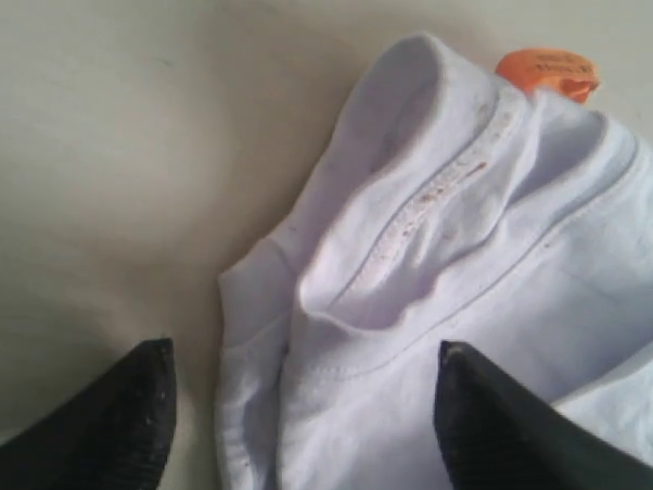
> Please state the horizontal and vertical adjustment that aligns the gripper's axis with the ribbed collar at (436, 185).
Right by 3.2 centimeters, up by 3.7 centimeters
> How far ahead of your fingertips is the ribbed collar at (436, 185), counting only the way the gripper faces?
About 2.9 centimeters
